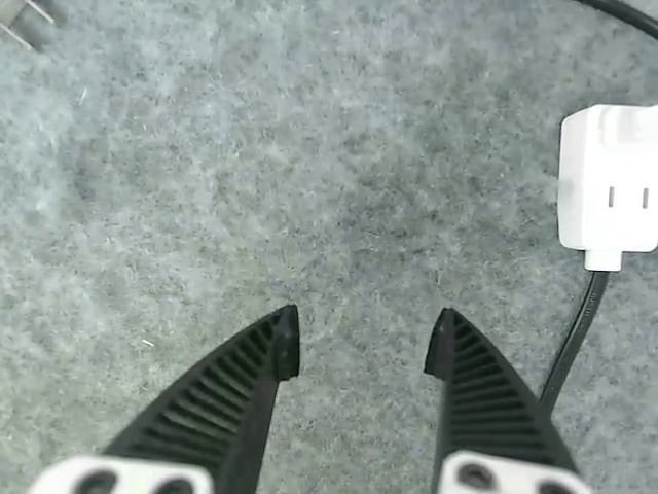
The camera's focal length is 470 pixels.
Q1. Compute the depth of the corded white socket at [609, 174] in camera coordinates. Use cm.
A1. about 15.8 centimetres

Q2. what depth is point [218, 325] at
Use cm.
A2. about 17.5 centimetres

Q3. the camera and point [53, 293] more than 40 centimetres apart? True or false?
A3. false

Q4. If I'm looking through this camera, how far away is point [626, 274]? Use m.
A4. about 0.176 metres

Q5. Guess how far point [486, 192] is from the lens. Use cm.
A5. about 17.4 centimetres

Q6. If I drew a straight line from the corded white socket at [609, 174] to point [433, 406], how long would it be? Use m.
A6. about 0.102 metres

